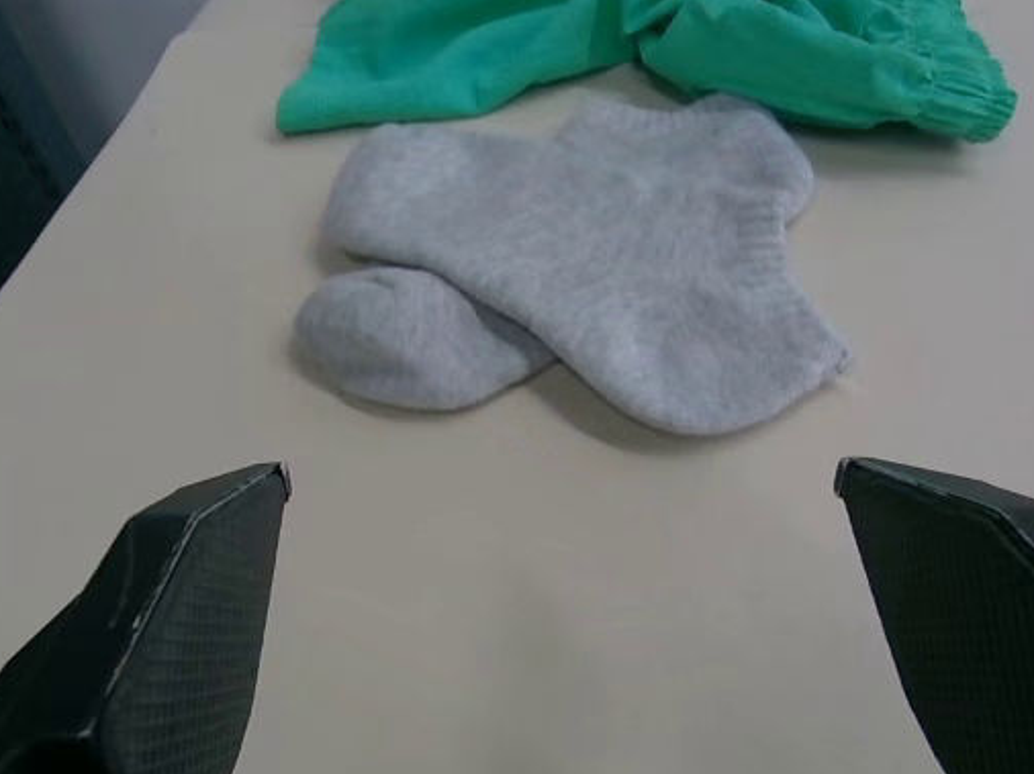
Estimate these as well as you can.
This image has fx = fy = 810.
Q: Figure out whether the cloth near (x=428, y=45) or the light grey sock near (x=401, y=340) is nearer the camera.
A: The light grey sock.
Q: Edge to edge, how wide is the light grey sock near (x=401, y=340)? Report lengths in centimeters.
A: Approximately 3.9 centimeters.
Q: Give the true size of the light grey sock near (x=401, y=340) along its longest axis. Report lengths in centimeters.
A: Approximately 5.6 centimeters.
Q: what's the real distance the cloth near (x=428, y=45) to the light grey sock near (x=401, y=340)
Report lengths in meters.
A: Approximately 0.208 meters.
